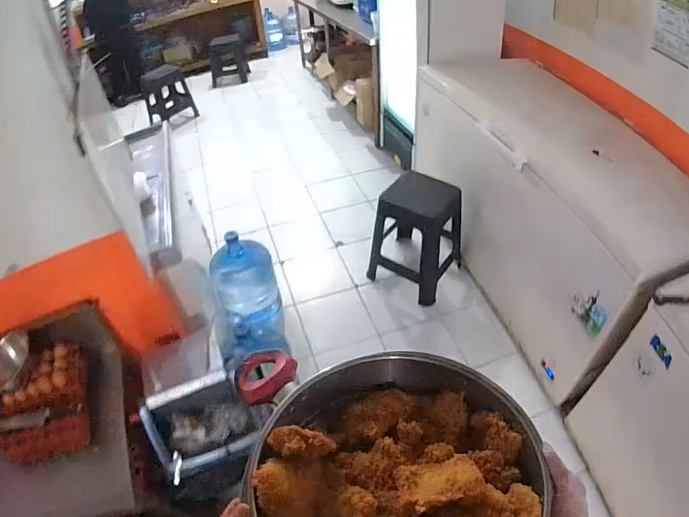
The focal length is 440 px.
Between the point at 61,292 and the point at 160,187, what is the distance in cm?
53.8

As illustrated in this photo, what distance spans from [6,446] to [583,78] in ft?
8.669

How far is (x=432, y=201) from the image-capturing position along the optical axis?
73.33 inches

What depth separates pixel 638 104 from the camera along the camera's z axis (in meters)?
1.450

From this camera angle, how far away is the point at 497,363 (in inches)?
69.95

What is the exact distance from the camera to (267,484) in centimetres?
39.8

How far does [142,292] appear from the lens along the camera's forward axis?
1.125 meters

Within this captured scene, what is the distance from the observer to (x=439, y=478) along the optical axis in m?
0.412

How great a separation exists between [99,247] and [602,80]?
6.758 ft

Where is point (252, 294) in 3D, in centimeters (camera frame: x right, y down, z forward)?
(-38.1, 14.6, 180.1)

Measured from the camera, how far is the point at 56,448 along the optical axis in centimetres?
90.3

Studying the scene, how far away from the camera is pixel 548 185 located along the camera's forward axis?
54.51 inches

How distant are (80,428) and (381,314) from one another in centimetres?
141.5

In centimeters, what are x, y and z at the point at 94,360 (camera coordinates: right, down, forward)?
(-70.5, 27.0, 107.6)

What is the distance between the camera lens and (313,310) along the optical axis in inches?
81.20

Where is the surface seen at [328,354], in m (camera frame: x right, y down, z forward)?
(-0.066, 0.397, 1.803)

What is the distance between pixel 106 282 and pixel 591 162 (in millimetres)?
1628
